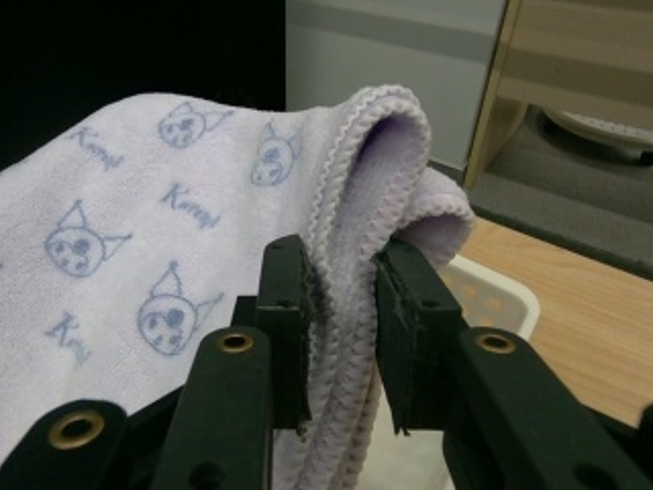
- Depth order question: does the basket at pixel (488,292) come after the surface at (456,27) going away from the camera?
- No.
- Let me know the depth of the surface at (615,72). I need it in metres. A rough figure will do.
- I'd estimate 1.09 metres.
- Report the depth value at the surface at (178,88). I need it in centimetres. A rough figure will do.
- Around 103 centimetres.
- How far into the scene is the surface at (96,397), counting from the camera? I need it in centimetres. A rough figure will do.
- Roughly 11 centimetres from the viewpoint.
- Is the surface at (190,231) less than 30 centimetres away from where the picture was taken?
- Yes.
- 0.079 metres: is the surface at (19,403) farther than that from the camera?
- Yes.
